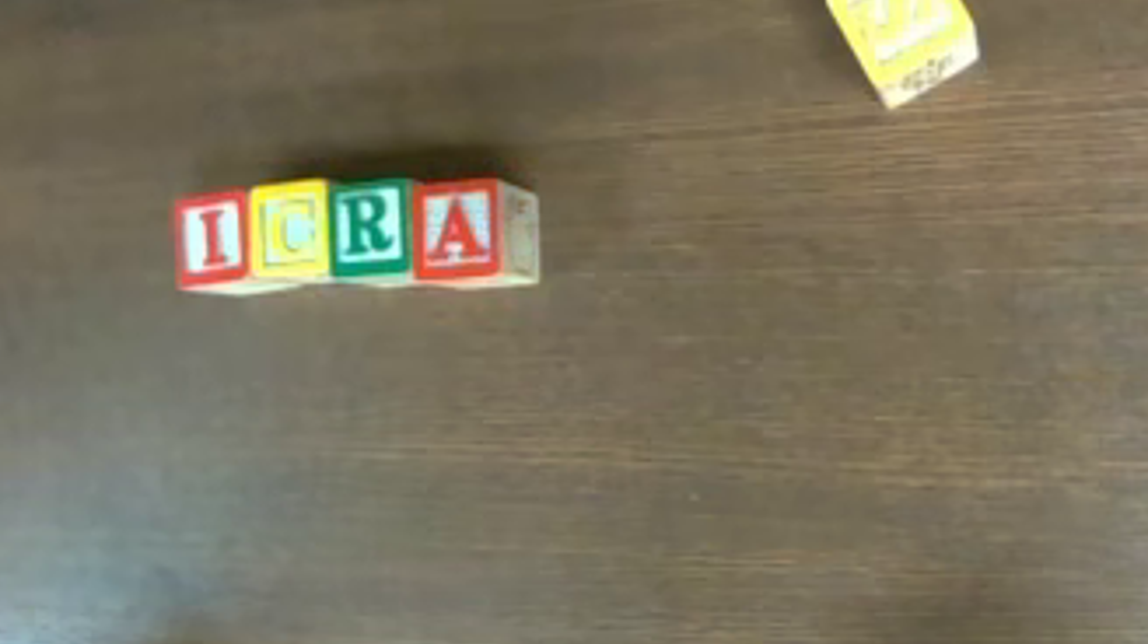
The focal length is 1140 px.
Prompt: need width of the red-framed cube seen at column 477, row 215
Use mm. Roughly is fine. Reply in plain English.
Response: Maybe 39 mm.

